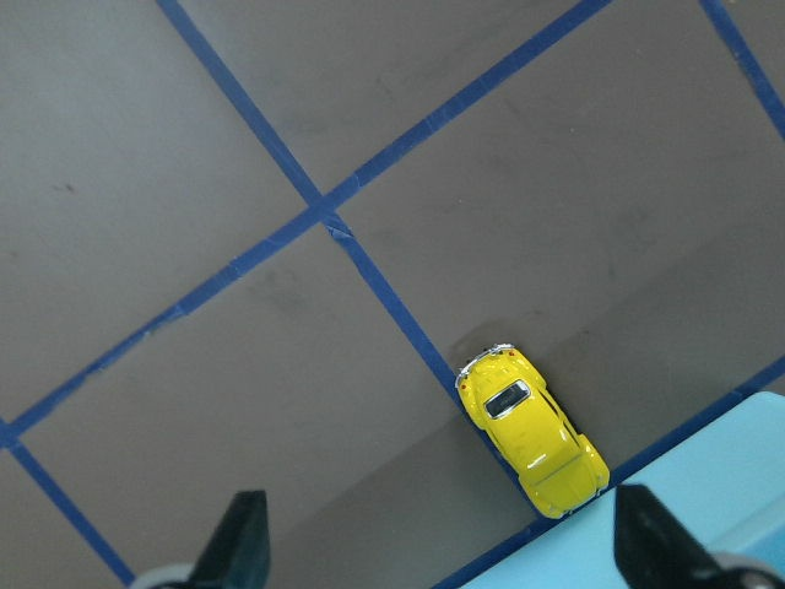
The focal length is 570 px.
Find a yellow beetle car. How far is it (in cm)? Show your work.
Position in the image: (508, 401)
Opposite edges: (477, 356), (583, 502)
Span in pixels = sqrt((583 - 477)^2 + (502 - 356)^2) = 180 px
Physical span ≈ 10.3 cm
Depth = focal length * physical span / span in pixels = 570 * 10.3 / 180 = 32.6 cm
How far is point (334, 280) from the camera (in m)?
0.33
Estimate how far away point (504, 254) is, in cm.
33.0
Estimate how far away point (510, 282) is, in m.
0.33
